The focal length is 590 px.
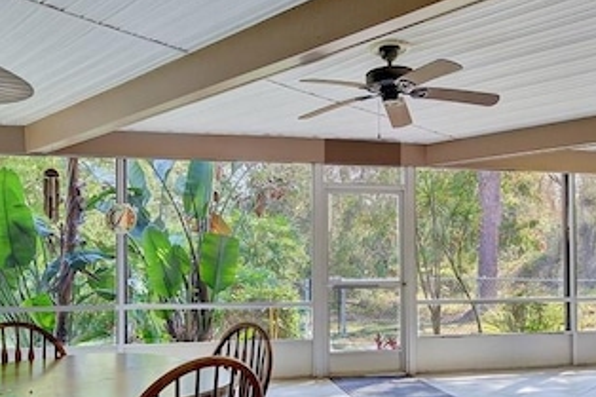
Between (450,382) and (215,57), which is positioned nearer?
(215,57)

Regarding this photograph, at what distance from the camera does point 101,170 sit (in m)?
6.44

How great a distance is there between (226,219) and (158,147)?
1.10 m

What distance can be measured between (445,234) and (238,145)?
262 cm

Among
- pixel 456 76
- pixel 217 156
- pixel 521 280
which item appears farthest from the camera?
pixel 521 280

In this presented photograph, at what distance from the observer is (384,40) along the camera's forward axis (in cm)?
317

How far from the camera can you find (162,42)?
3.21 metres

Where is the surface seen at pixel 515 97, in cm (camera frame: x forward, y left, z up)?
(446, -161, 73)

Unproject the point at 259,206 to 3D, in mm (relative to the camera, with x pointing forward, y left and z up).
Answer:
(6361, 416, -101)

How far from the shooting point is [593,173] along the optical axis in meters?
6.89

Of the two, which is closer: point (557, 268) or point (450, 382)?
point (450, 382)

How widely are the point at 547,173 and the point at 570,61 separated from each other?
380 cm

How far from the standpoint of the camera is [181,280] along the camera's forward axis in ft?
19.3

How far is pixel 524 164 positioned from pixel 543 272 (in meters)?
1.38

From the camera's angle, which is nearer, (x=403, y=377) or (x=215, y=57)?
(x=215, y=57)

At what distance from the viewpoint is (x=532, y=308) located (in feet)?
22.6

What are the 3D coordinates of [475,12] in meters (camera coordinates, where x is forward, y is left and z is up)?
(2.90, -0.84, 0.87)

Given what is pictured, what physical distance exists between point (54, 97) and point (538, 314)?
5.66 meters

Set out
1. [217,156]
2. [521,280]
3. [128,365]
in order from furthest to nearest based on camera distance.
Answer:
1. [521,280]
2. [217,156]
3. [128,365]

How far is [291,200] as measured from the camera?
6.39 meters

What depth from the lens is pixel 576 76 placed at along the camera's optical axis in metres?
3.95

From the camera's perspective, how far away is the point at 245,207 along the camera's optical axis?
6.33 metres

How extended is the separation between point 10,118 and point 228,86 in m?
2.68
